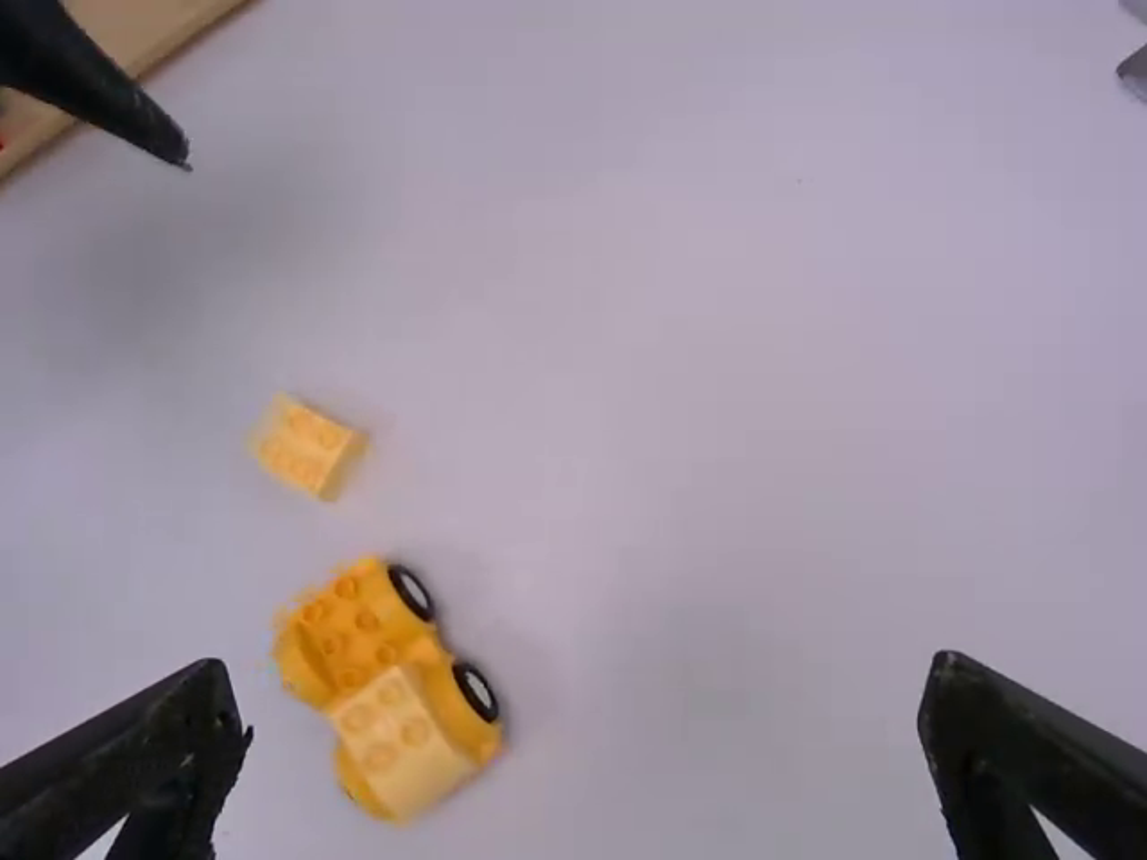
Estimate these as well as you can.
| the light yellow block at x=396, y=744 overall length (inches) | 1.9 |
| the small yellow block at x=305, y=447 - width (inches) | 1.7 |
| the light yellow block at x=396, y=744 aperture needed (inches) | 1.4 |
